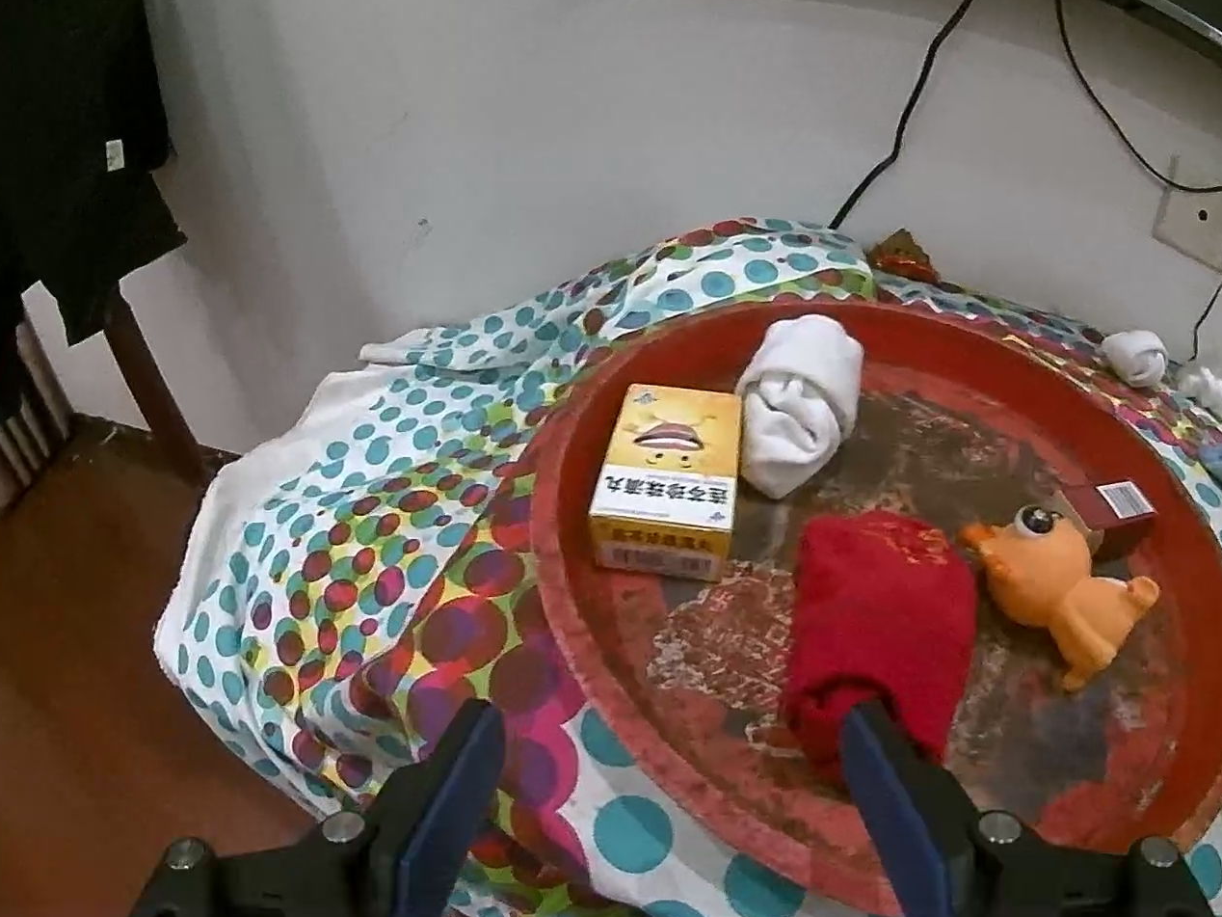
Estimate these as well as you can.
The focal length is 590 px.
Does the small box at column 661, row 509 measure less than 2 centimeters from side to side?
nope
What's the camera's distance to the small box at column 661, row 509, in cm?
20.6 centimeters
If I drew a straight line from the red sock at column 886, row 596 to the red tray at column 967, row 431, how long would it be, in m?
0.187 meters
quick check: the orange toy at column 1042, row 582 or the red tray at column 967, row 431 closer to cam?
the orange toy
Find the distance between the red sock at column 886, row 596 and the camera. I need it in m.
0.162 meters
